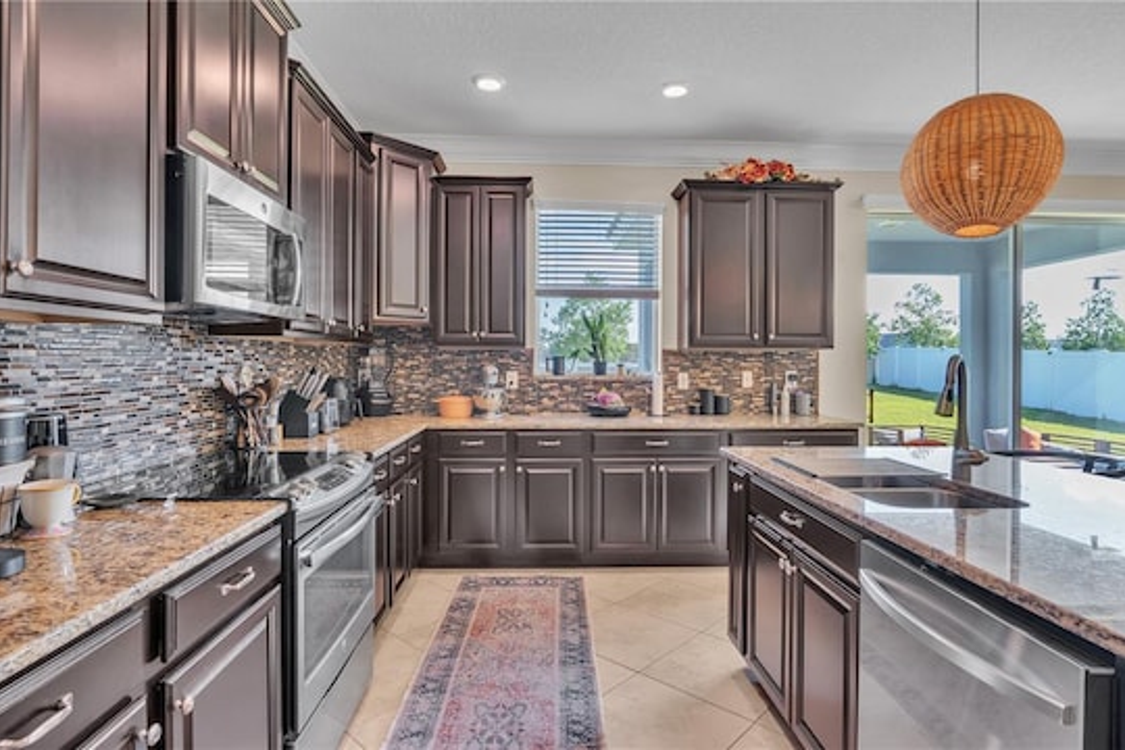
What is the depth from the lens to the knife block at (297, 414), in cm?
290.0
